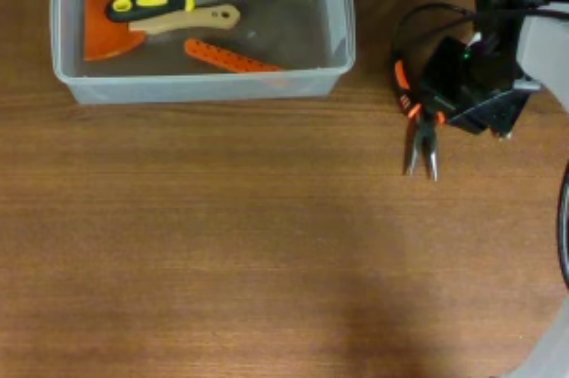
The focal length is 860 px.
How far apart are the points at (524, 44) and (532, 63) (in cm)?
1.7
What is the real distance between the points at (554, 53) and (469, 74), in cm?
17.6
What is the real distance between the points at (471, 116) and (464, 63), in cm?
5.9
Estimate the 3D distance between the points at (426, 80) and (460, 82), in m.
0.04
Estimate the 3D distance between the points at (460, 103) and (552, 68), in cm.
21.3
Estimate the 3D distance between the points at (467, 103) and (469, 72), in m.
0.04
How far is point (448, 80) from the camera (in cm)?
86.3
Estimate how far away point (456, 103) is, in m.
0.86
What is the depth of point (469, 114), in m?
0.85
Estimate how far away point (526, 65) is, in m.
0.68
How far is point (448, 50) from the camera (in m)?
0.88
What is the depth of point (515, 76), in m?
0.77
